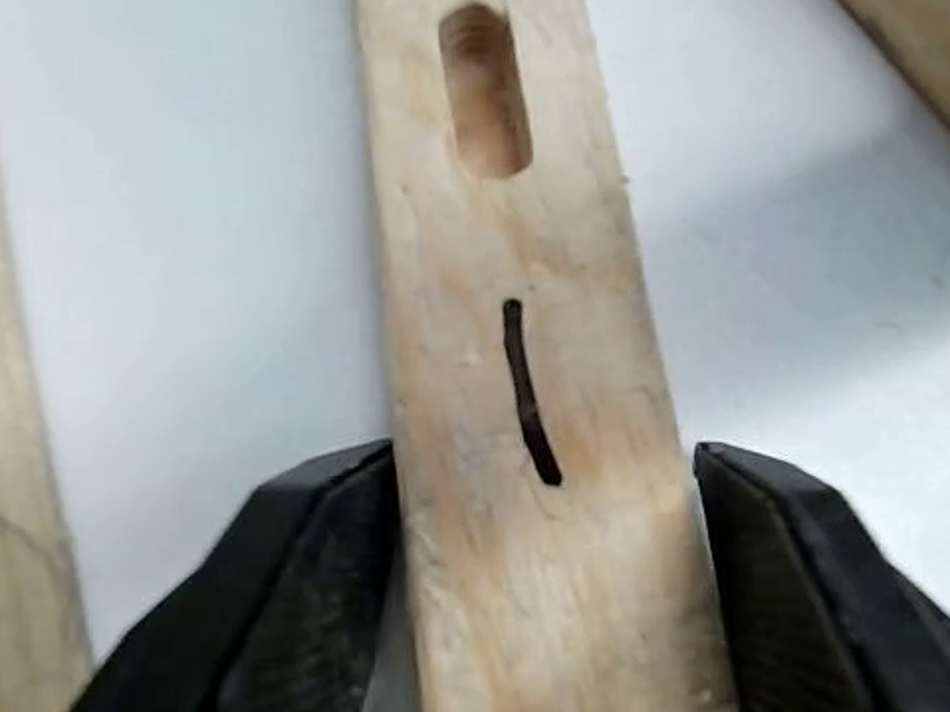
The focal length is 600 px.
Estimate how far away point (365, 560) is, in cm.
8.0
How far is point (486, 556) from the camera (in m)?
0.079
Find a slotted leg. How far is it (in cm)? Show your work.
Position in the image: (518, 373)
Endpoints: (389, 370), (656, 343)
Span in the image = √((656 - 389)² + (370 - 343)²) = 268 px
Actual span ≈ 3.9 cm
Depth = focal length × actual span / span in the image = 600 × 3.9 / 268 = 8.7 cm
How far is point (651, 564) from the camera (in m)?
0.080
